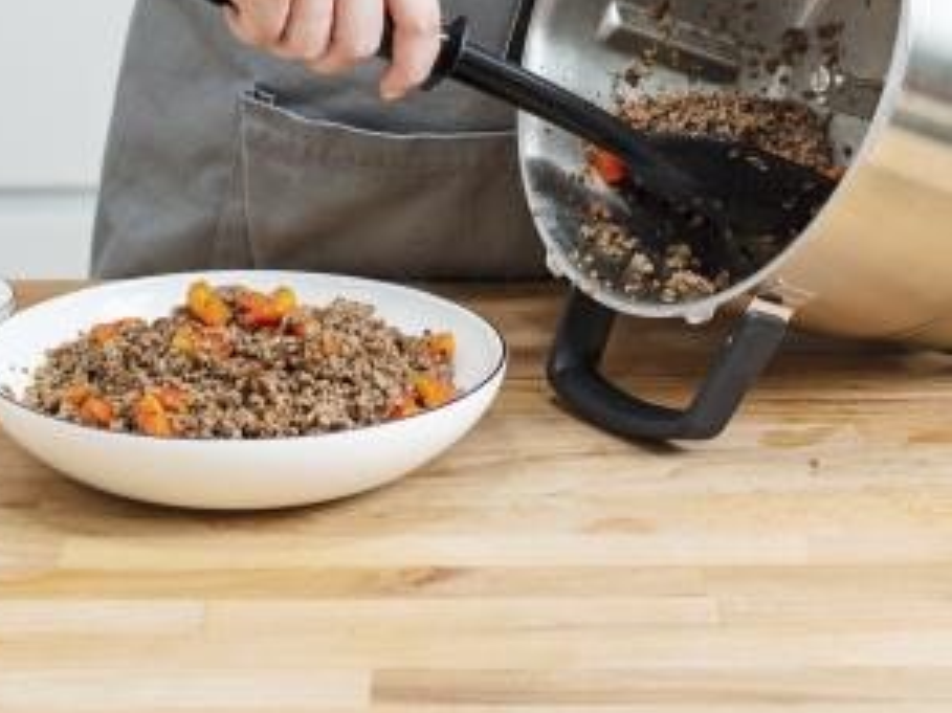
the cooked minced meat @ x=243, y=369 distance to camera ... 1.43 m
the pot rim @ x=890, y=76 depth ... 1.36 m
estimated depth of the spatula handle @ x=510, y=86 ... 1.44 m
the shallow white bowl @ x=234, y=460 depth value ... 1.34 m
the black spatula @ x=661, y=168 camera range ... 1.48 m
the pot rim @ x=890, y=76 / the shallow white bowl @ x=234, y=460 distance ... 0.30 m
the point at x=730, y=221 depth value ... 1.48 m
